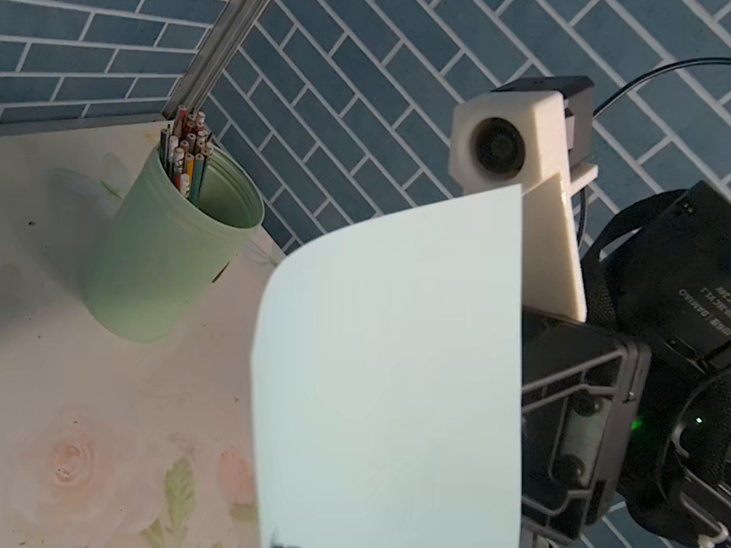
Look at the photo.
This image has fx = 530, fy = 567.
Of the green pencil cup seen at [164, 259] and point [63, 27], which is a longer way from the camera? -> Point [63, 27]
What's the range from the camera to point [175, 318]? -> About 47.0 cm
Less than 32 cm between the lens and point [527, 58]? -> No
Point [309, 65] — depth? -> About 69.7 cm
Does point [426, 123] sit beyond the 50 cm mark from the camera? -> Yes
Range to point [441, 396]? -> About 13.7 cm
